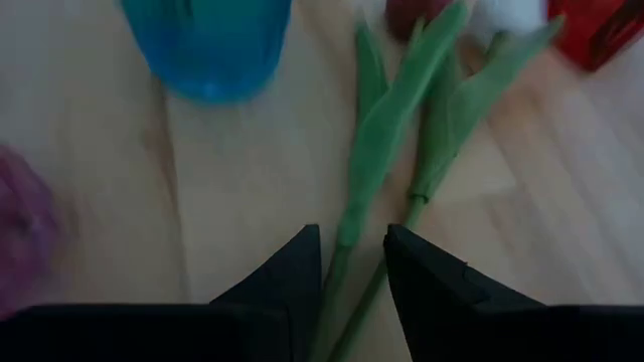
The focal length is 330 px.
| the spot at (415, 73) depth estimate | 12.8 cm |
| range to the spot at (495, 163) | 13.6 cm |
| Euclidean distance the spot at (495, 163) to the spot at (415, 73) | 5.1 cm |
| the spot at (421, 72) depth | 12.7 cm |
